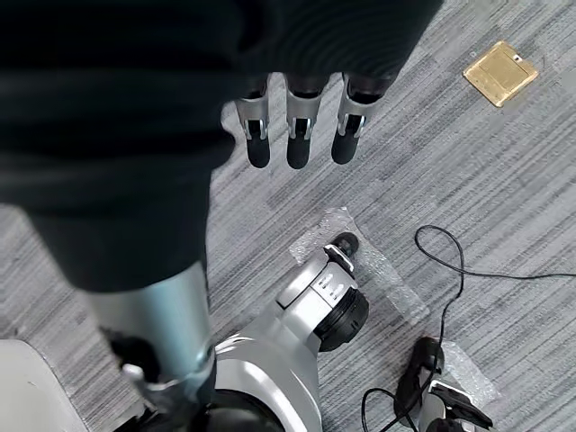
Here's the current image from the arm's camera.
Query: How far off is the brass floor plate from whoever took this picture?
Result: 61.2 centimeters.
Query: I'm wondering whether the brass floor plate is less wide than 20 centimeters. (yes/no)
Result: Yes
